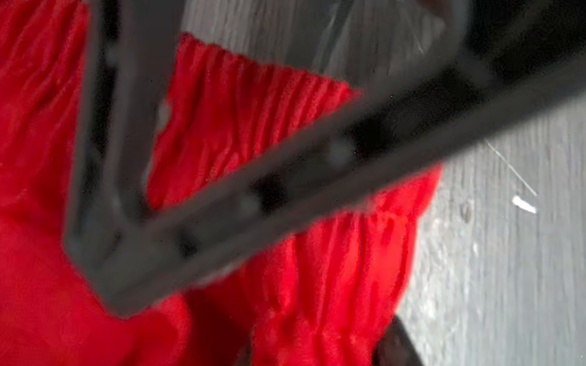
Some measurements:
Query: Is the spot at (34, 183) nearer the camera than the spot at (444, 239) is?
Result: Yes
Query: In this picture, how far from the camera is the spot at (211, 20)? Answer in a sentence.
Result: The depth is 0.137 metres.
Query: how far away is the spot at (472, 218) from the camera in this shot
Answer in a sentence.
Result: It's roughly 0.148 metres from the lens.
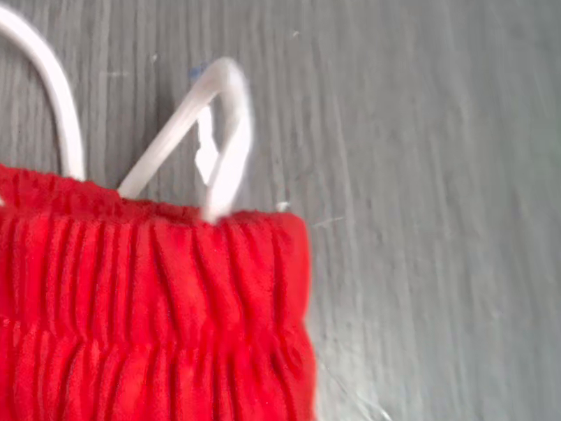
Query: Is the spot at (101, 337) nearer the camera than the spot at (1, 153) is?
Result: Yes
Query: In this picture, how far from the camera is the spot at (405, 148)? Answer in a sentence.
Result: The depth is 0.142 metres.
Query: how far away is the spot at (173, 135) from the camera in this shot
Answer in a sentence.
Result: It's roughly 0.116 metres from the lens.
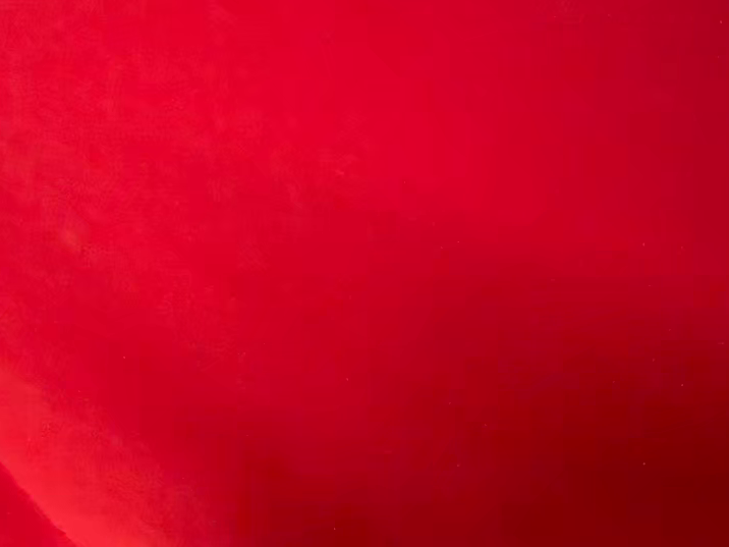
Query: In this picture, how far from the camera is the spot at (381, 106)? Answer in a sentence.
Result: The depth is 0.087 metres.
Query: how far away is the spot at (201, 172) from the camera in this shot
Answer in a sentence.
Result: It's roughly 0.094 metres from the lens.
